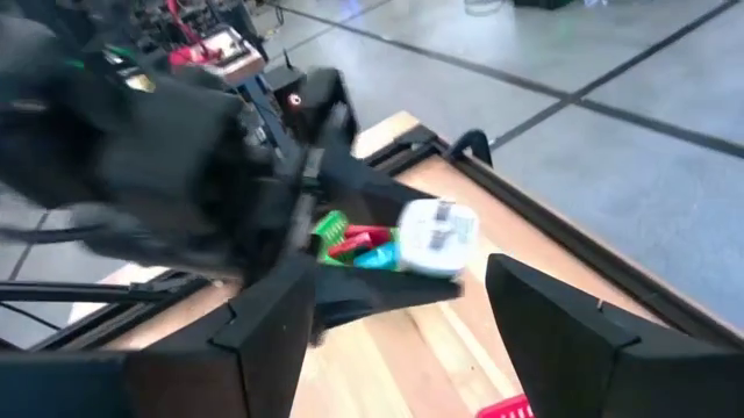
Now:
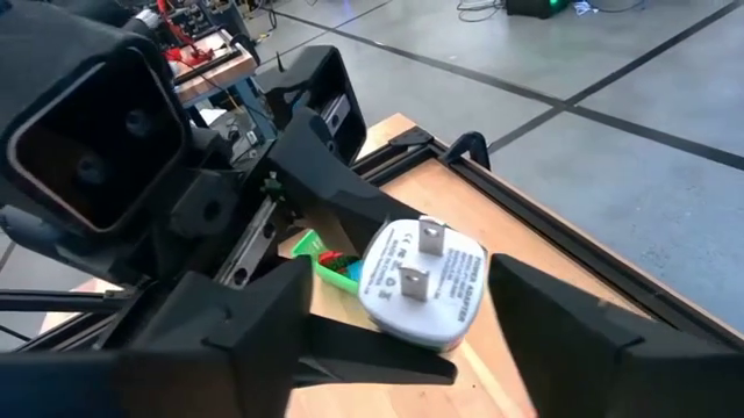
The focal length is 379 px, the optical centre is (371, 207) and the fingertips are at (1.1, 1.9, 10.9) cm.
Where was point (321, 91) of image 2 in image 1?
[330, 106]
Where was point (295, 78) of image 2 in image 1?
[313, 98]
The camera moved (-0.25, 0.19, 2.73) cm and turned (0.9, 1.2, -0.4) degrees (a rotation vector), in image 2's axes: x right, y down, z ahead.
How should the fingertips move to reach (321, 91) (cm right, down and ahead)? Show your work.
Same point in image 1: (330, 106)
Lens distortion: small
Corrected for the turn = (330, 106) rotated by (-0.9, -1.2, 0.4) degrees = (323, 112)
Parallax in y = 112 - 91 = 21 px
Pixels from centre = 112 - 207 = -95 px
Depth = (focal length · move down - pixels from centre · move ahead) / parallax = (379 · 0.19 - (-95) · 2.73) / 21 = (72.01 - (-259.35)) / 21 = 331.36 / 21 = 15.8 cm
Right of the camera = (x - centre x) · depth / focal length = (321 - 371) · 15.8 / 379 = -2.1 cm
Down from the camera = (y - centre y) · depth / focal length = (91 - 207) · 15.8 / 379 = -4.8 cm
From the fingertips = (right, down, depth) - fingertips = (-2.1, -4.8, 15.8) - (1.1, 1.9, 10.9) = (-3.2, -6.7, 4.9) cm
Between the fingers? no
